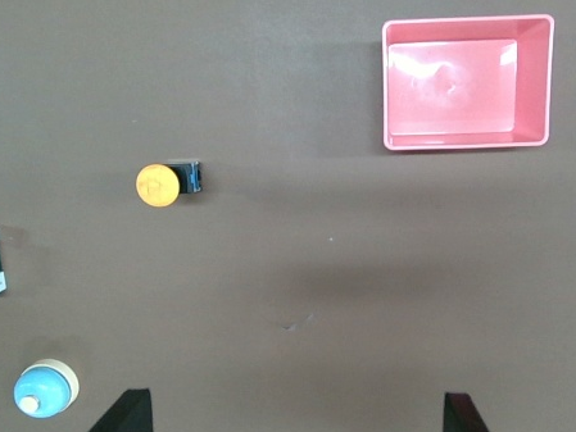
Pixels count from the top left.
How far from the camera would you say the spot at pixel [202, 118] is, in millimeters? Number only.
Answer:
522
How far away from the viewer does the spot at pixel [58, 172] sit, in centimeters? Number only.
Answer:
55.2
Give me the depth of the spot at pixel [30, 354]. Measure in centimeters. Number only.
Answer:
60.3
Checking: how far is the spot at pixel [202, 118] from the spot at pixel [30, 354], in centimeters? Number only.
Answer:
34.6
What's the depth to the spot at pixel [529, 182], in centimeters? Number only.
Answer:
49.2
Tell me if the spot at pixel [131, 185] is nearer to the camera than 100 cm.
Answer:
yes
